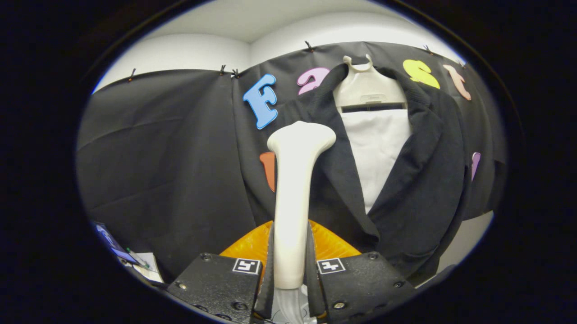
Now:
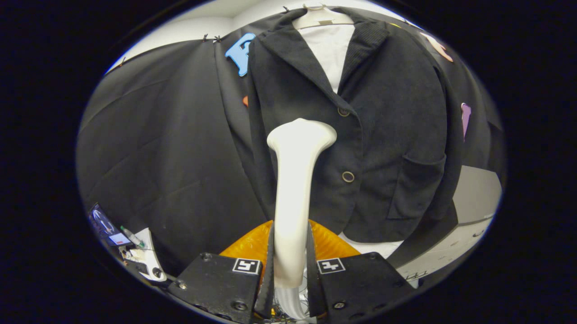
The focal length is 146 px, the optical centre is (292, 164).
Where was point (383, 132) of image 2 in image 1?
[399, 242]
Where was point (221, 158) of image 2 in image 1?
[233, 210]
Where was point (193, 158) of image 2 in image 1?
[205, 207]
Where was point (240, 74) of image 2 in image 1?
[258, 126]
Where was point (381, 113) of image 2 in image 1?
[403, 228]
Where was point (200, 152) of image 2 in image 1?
[213, 203]
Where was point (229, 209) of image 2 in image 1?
hidden
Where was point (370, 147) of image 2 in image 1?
[385, 252]
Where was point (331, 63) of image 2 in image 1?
[374, 177]
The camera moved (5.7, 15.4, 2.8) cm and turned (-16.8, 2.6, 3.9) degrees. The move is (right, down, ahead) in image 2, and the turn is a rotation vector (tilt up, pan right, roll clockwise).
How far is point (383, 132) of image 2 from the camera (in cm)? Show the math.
Match in image 1: (399, 242)
Lens distortion: too large to triangulate
Depth by eye ≈ 19.2 cm
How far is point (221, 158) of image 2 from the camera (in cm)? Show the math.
Match in image 1: (233, 210)
Lens distortion: too large to triangulate
Depth by eye ≈ 85.7 cm
